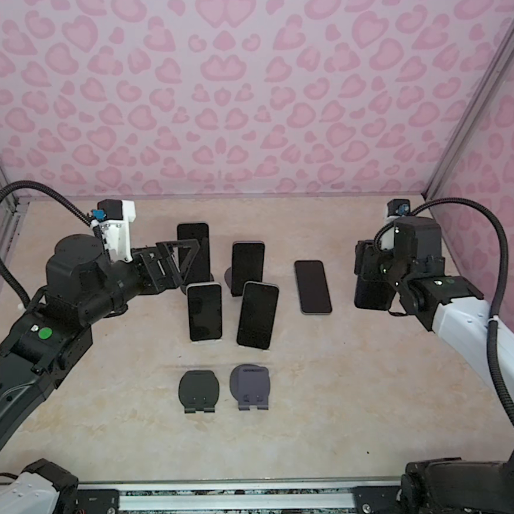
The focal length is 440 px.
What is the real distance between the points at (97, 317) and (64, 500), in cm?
29.9
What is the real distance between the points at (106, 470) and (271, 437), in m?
0.31
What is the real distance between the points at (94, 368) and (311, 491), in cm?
47.3
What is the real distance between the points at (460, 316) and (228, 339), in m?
0.49
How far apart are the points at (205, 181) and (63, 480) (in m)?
0.80
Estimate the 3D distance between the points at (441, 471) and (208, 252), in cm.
55.8
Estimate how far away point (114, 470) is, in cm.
80.4
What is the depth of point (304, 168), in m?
1.20
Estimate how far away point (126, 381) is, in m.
0.89
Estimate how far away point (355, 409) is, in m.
0.87
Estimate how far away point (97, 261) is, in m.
0.52
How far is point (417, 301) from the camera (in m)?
0.61
